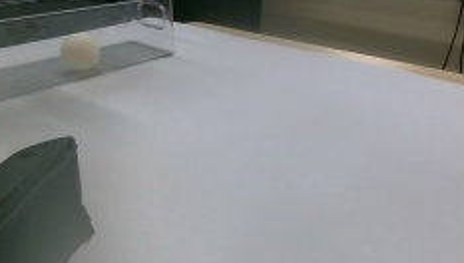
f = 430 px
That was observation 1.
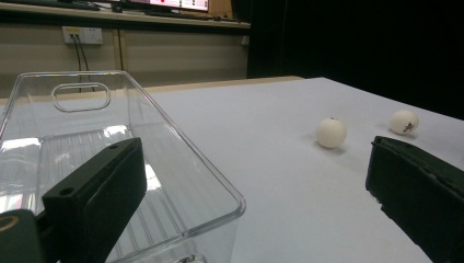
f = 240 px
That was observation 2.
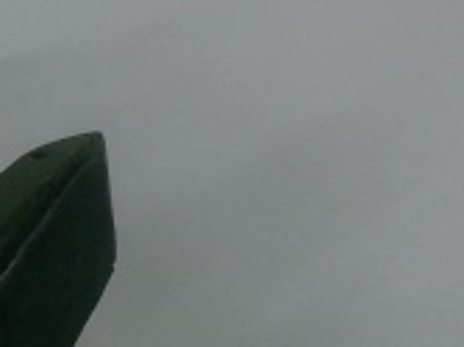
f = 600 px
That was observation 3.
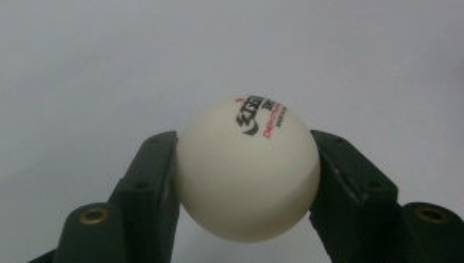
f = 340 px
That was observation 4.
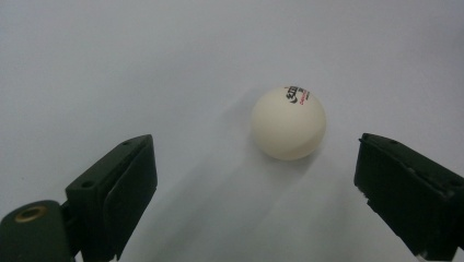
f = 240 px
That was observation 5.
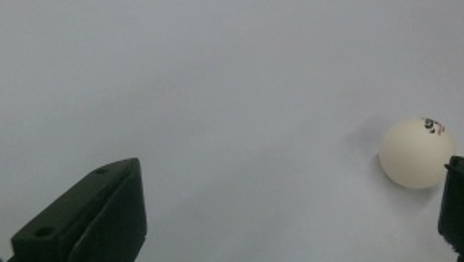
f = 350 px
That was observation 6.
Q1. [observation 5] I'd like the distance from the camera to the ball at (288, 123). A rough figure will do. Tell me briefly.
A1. Somewhere near 4 inches.

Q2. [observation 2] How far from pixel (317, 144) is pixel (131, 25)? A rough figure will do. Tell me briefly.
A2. About 52 inches.

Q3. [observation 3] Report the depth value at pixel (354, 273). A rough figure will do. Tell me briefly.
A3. 8 inches or so.

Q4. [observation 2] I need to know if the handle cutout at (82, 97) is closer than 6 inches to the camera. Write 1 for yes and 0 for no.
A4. 0

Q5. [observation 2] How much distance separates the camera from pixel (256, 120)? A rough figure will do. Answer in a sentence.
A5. Its depth is about 15 inches.

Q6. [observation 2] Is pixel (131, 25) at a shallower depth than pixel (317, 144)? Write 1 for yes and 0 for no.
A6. 0

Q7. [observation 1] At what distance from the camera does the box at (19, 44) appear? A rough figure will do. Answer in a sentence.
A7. It's about 16 inches away.

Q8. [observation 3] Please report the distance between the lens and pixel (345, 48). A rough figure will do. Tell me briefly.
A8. Looks like 10 inches.

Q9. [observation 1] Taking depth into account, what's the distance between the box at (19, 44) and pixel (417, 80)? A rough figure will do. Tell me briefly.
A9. approx 15 inches

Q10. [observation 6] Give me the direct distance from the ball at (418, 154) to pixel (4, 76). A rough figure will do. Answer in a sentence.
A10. My estimate is 9 inches.

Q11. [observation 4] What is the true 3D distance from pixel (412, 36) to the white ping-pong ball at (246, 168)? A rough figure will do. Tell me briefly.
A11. Around 12 inches.

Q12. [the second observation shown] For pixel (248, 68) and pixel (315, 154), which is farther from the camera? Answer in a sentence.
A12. It would be pixel (248, 68).

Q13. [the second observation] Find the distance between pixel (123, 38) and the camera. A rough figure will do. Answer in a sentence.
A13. That's 53 inches.

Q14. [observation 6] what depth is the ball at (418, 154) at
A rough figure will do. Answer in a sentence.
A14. The depth is 7 inches.

